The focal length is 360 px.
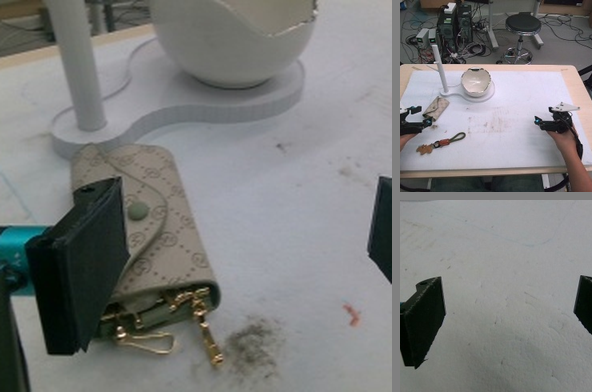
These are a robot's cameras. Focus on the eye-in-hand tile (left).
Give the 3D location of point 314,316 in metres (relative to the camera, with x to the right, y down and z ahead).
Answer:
(0.057, 0.058, 0.168)

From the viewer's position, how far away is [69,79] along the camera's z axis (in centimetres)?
22.4

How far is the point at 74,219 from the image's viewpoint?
80 mm

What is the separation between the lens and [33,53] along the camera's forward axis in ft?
1.315

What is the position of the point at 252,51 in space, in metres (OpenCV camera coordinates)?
(0.041, -0.105, 0.254)

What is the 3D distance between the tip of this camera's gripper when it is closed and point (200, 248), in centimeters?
6.0

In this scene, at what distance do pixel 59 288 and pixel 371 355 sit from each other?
0.145m

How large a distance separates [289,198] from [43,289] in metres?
0.180

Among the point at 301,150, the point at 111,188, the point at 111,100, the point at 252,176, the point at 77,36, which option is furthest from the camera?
the point at 111,100

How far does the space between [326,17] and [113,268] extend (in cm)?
52.7

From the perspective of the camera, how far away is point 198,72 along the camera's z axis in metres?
0.282

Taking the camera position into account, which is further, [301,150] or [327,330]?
[301,150]

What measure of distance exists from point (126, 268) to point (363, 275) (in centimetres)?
12.4

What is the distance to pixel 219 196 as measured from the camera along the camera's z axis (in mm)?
226

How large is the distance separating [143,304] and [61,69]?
0.279 meters

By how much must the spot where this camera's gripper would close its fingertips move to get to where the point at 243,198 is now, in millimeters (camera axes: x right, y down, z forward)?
(14, -6, 112)

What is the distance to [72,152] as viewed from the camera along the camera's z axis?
0.797 ft

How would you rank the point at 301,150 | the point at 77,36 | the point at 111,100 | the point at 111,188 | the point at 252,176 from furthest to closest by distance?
1. the point at 111,100
2. the point at 301,150
3. the point at 252,176
4. the point at 77,36
5. the point at 111,188

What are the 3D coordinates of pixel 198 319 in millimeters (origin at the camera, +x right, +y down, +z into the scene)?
(1, 56, 161)

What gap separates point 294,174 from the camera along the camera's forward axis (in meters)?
0.243

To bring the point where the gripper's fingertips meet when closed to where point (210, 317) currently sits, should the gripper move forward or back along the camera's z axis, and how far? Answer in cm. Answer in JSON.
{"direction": "forward", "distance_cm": 5.4}

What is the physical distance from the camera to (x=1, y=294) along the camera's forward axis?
6.2 centimetres

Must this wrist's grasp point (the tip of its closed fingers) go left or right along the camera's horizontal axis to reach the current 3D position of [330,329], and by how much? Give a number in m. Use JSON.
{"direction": "right", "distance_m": 0.047}

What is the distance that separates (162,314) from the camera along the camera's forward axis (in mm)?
152

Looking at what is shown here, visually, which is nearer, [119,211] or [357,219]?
[119,211]

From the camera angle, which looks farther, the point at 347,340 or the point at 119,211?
the point at 347,340

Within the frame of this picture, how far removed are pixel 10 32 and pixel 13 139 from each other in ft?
7.081
